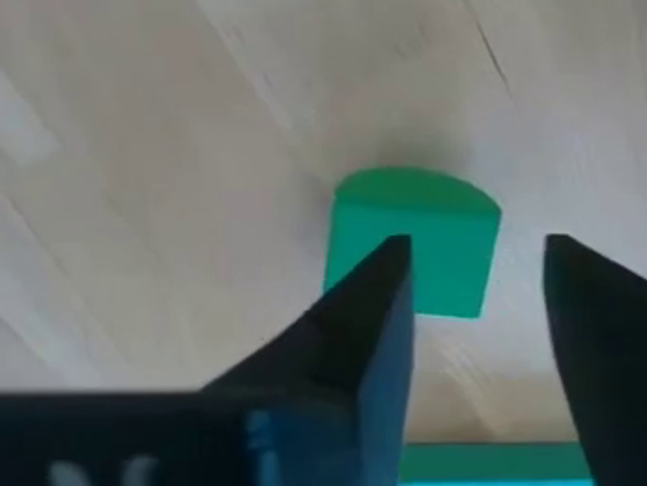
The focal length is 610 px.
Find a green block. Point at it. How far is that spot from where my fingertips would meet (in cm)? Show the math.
Where the fingertips would meet: at (470, 267), depth: about 10.9 cm
Green block: at (416, 202), depth: about 14.0 cm
Forward = object depth - fingertip depth = 14.0 - 10.9 = 3.1 cm
Right of the fingertips: about -1.0 cm
Down from the fingertips: about -1.0 cm
Total distance = sqrt(forward^2 + right^2 + down^2) = sqrt(3.1^2 + (-1.0)^2 + (-1.0)^2) = 3.4 cm
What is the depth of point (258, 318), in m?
0.17
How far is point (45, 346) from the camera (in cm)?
16.7
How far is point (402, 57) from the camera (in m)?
0.14
